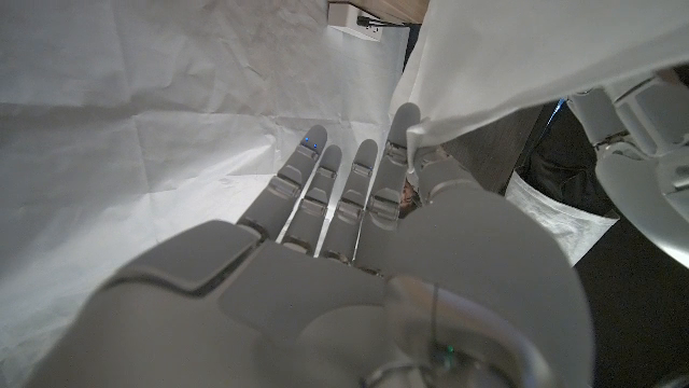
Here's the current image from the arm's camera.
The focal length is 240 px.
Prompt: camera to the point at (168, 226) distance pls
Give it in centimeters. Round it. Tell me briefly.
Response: Depth: 49 centimeters.

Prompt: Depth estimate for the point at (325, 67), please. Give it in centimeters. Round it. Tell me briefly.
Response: 62 centimeters or so.

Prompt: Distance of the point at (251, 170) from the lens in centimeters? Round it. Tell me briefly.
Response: About 53 centimeters from the camera.

